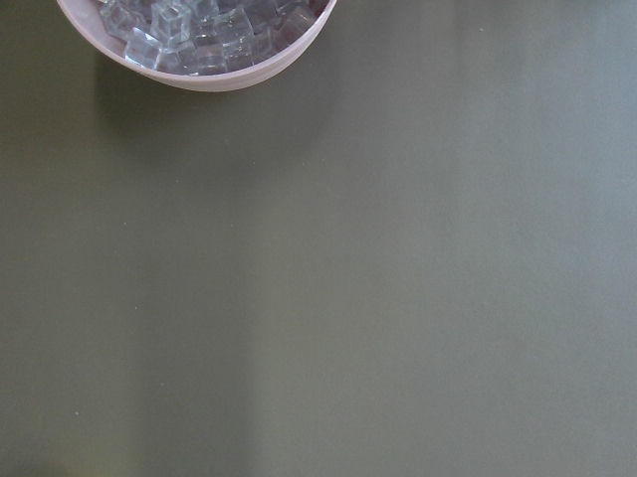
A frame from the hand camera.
How far is it from the spot at pixel (x=490, y=129) over to the spot at pixel (x=220, y=376)?
[a] 52.1 centimetres
[b] 30.0 centimetres
-> [b]
Estimate depth: the spot at pixel (x=220, y=376).
[a] 36.9 centimetres
[b] 62.1 centimetres
-> [a]
Depth reading at the spot at pixel (x=58, y=393)?
[a] 52.0 centimetres
[b] 73.8 centimetres
[c] 25.8 centimetres
[d] 36.6 centimetres
-> [d]
Range to the spot at pixel (x=389, y=67)?
[a] 66.3 centimetres
[b] 12.9 centimetres
[c] 22.3 centimetres
[d] 38.5 centimetres
-> [d]
Give the depth of the spot at pixel (x=585, y=160) relative to the camera.
[a] 165.0 centimetres
[b] 38.5 centimetres
[c] 79.7 centimetres
[d] 341.7 centimetres
-> [b]
Estimate depth: the spot at pixel (x=4, y=40).
[a] 37.8 centimetres
[b] 15.8 centimetres
[c] 24.5 centimetres
-> [a]
What's the camera depth reading for the spot at pixel (x=490, y=129)?
[a] 38.4 centimetres
[b] 26.9 centimetres
[c] 18.8 centimetres
[d] 54.9 centimetres
-> [a]
Give the depth of the spot at pixel (x=396, y=106) relative to the camera.
[a] 38.3 centimetres
[b] 20.1 centimetres
-> [a]
